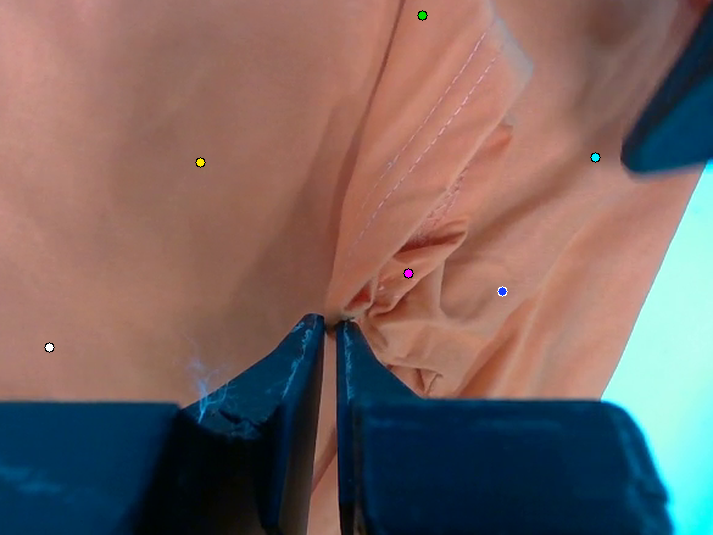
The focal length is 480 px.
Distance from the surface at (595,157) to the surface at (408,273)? 0.10 m
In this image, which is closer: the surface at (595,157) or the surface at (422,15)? The surface at (422,15)
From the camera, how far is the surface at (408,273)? 0.16 m
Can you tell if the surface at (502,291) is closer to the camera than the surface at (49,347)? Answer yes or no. No
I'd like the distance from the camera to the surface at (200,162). 0.15 m
